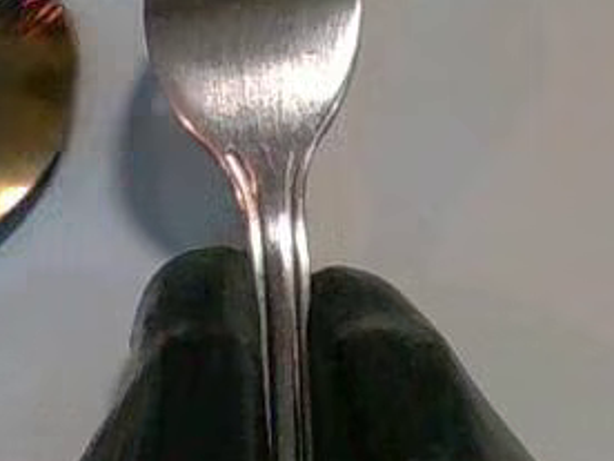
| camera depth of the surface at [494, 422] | 2.8 inches |
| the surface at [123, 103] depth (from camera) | 5.5 inches |
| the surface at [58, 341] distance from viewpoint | 4.7 inches |
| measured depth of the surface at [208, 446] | 2.6 inches |
